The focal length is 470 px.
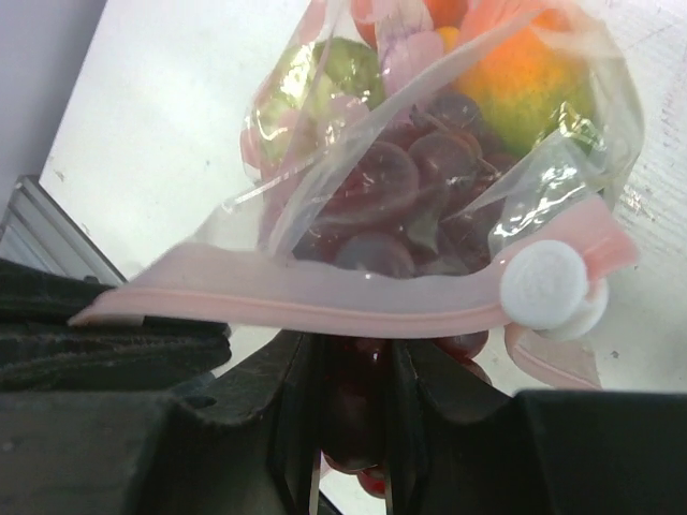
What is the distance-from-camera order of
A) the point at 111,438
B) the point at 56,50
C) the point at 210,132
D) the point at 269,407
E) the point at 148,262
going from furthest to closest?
1. the point at 56,50
2. the point at 148,262
3. the point at 210,132
4. the point at 269,407
5. the point at 111,438

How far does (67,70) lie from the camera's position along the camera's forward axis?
1.637ft

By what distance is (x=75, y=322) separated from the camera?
0.10m

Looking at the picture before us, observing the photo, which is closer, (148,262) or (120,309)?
(120,309)

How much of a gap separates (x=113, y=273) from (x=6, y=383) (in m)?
0.42

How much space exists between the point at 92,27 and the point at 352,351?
51.9 cm

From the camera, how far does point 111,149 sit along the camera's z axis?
0.46 metres

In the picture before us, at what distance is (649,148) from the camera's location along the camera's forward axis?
0.25 metres

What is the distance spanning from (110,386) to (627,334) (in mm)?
267

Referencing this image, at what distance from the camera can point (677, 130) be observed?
0.802 feet

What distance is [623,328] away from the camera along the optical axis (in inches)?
10.27

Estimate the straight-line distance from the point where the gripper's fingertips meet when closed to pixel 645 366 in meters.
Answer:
0.20

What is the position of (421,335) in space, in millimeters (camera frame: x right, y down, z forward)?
(18, 17, 104)

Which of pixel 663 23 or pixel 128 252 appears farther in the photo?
pixel 128 252

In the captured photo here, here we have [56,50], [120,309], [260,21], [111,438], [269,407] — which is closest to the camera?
[111,438]

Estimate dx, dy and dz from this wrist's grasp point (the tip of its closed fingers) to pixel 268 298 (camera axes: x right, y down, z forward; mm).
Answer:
(-20, -8, -41)

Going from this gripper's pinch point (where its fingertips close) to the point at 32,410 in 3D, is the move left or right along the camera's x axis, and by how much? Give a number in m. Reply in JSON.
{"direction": "left", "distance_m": 0.025}

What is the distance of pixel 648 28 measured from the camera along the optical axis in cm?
24.8

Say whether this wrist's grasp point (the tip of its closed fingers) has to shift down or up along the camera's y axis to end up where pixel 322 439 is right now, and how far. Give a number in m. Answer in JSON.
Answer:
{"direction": "down", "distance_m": 0.027}

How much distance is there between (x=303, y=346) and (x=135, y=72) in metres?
0.43

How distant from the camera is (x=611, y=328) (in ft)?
0.86

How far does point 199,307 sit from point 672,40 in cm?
28.3

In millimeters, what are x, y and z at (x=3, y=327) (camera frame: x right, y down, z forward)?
(-66, 14, 93)

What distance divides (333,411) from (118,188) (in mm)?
423

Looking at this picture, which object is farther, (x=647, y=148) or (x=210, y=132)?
(x=210, y=132)

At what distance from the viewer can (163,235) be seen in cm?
43.5

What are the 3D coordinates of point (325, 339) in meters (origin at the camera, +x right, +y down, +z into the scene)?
(-0.004, 0.021, 0.119)
